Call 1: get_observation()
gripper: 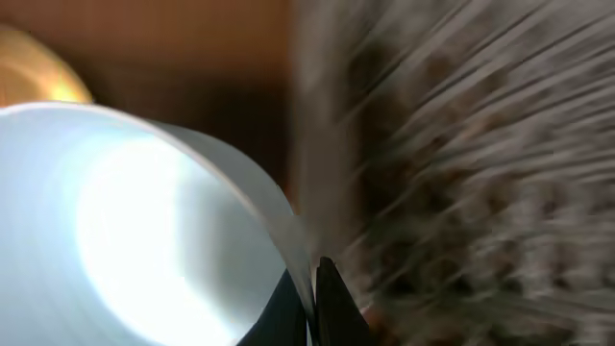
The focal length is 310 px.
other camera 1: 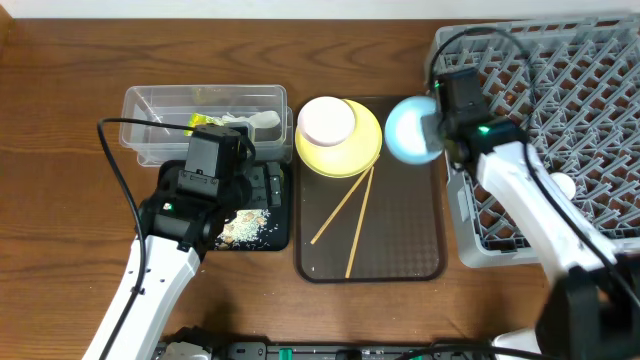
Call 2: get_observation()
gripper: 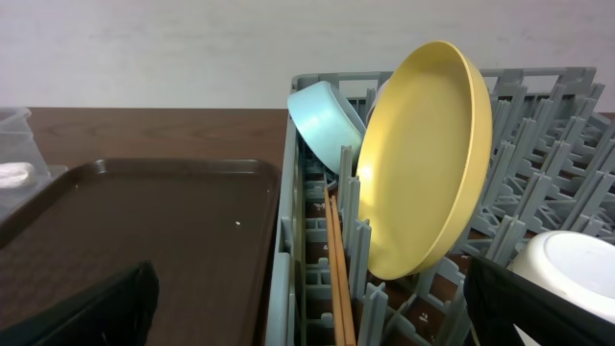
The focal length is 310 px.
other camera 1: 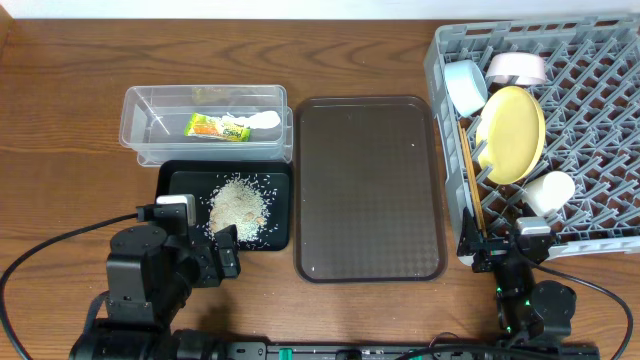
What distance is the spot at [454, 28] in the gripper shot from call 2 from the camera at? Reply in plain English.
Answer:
The spot at [454, 28] in the gripper shot from call 2 has a depth from the camera of 51.3 centimetres.
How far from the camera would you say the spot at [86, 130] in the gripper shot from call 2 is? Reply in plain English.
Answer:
The spot at [86, 130] in the gripper shot from call 2 lies at roughly 55.9 centimetres from the camera.
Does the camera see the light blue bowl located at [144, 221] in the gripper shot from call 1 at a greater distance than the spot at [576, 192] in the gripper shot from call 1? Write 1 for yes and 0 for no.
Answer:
0
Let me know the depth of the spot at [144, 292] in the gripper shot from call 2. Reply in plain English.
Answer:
By my estimate, the spot at [144, 292] in the gripper shot from call 2 is 8.9 centimetres from the camera.
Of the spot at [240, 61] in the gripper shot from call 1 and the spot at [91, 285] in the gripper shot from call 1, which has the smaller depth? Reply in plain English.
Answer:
From the camera's viewpoint, the closer of the spot at [240, 61] in the gripper shot from call 1 and the spot at [91, 285] in the gripper shot from call 1 is the spot at [91, 285] in the gripper shot from call 1.
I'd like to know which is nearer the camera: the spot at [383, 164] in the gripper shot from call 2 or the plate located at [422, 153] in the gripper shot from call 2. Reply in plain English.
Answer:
Weighing the spot at [383, 164] in the gripper shot from call 2 against the plate located at [422, 153] in the gripper shot from call 2 for camera distance, the nearer is the plate located at [422, 153] in the gripper shot from call 2.
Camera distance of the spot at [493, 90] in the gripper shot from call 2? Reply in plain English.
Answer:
The distance from the camera to the spot at [493, 90] in the gripper shot from call 2 is 48.6 centimetres.
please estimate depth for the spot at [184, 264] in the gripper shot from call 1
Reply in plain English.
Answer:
The range from the camera to the spot at [184, 264] in the gripper shot from call 1 is 14.5 centimetres.
